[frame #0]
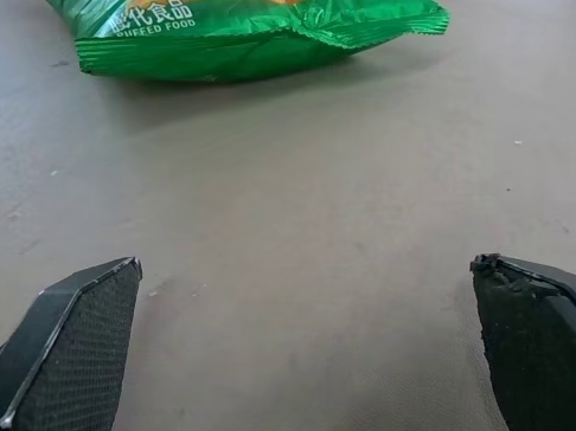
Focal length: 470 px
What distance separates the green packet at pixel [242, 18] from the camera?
172 mm
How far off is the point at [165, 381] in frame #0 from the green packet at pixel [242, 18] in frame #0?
131 mm
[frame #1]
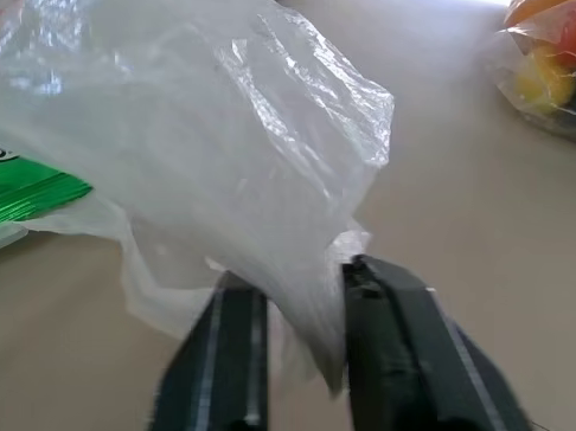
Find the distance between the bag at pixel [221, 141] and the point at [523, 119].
215 mm
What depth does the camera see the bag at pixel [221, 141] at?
88 mm
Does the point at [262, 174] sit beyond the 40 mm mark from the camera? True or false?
true
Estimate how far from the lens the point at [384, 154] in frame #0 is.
157 mm
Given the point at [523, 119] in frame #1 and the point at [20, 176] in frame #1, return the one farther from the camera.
the point at [523, 119] in frame #1
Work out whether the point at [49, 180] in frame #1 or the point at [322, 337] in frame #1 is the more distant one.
the point at [49, 180] in frame #1
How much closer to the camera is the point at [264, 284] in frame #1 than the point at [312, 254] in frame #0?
44 mm
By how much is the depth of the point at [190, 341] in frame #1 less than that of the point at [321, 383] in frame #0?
29 mm
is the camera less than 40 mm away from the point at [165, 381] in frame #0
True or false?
false
